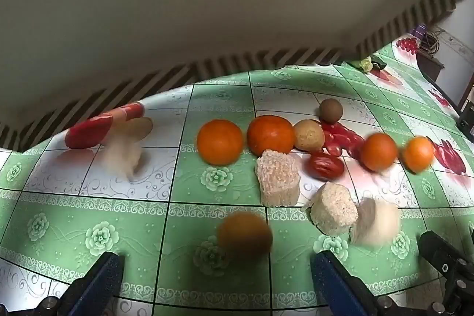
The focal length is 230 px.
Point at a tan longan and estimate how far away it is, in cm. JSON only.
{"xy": [309, 135], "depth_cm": 14.5}
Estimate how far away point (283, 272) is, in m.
0.11
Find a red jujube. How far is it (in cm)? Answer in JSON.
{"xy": [325, 166], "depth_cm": 13.3}
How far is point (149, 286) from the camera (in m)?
0.10
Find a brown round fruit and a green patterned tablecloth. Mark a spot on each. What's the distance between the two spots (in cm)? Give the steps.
Brown round fruit: at (245, 235), depth ~ 10.7 cm
Green patterned tablecloth: at (81, 211), depth ~ 12.8 cm
Offset in the image plane ~ 10.2 cm
Depth offset = 12.8 - 10.7 = 2.1 cm
Total distance = sqrt(offset in the image plane**2 + depth offset**2) = sqrt(10.2**2 + 2.1**2) = 10.4 cm
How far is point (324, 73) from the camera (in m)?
0.24
